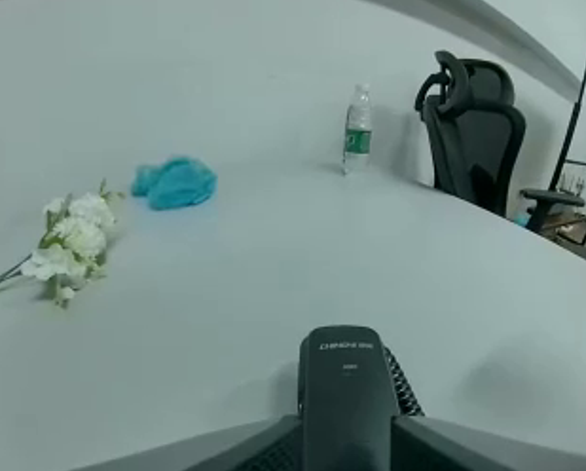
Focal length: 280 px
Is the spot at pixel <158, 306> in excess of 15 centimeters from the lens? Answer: yes
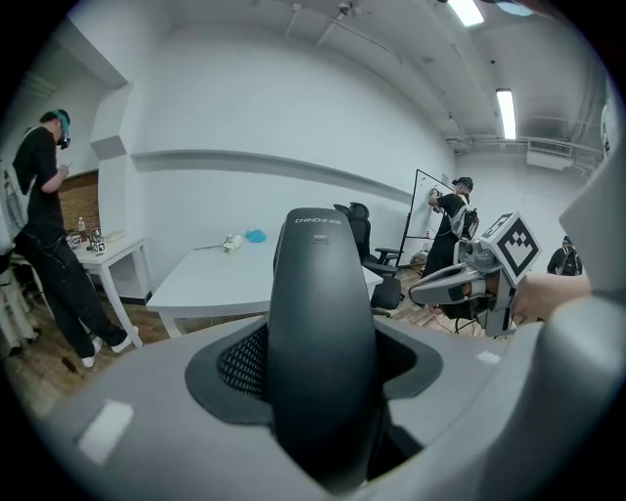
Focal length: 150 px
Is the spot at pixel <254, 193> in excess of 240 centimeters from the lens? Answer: no
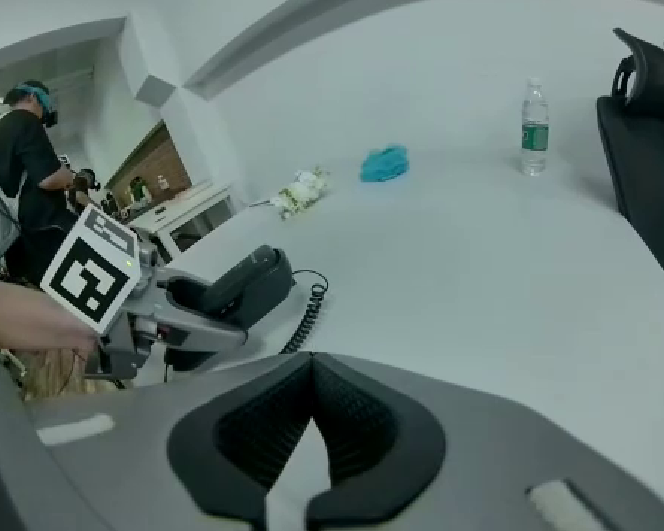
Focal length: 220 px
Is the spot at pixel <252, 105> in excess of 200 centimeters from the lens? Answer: no
